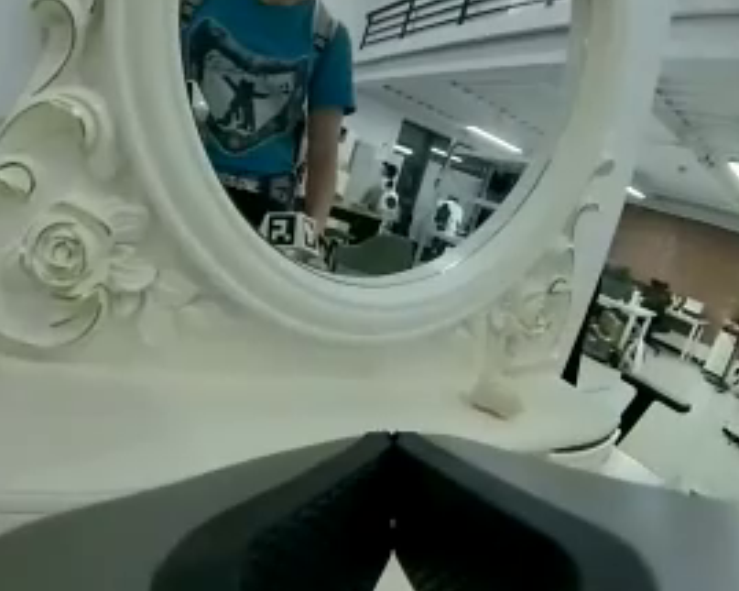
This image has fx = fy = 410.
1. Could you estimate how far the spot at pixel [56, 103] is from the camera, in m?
0.213 m
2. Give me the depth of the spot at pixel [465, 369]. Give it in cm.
49.6 cm
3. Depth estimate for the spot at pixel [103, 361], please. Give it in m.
0.299 m
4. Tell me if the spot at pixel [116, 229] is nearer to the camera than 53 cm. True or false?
true
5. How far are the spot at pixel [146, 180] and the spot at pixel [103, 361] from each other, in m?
0.149 m
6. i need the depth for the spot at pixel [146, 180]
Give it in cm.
25.8 cm
